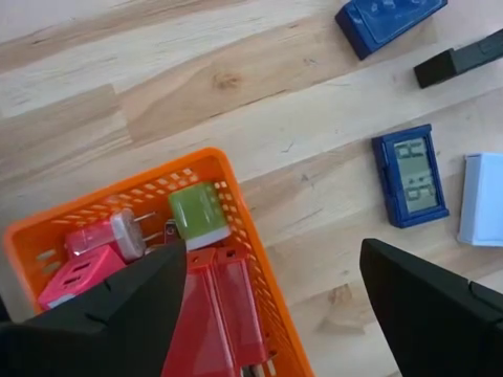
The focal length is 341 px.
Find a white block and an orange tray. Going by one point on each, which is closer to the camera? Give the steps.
White block: at (493, 197), depth ≈ 21.7 cm
Orange tray: at (117, 194), depth ≈ 16.2 cm
Comparison: 16.2 < 21.7
Answer: orange tray
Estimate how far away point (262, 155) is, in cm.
21.4
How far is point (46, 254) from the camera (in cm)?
16.8
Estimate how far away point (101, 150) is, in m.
0.205
